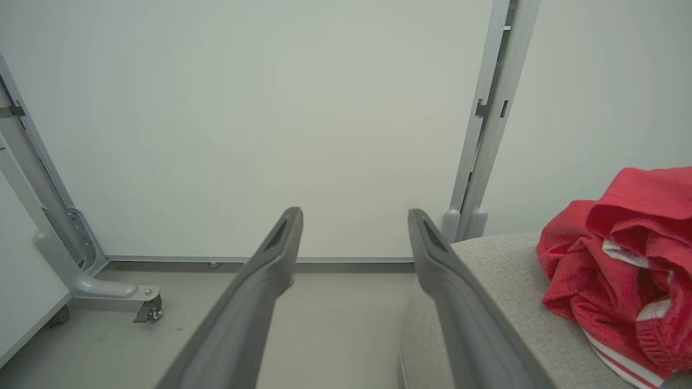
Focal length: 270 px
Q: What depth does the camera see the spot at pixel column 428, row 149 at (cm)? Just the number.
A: 58.9
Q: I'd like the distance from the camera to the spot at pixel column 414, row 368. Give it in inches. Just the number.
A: 14.8
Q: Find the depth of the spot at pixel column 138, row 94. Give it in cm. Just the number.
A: 52.3
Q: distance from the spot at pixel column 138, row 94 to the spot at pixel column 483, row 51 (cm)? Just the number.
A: 68.7
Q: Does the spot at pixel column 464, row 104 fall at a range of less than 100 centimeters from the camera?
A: Yes
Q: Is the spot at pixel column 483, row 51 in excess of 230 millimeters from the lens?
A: Yes
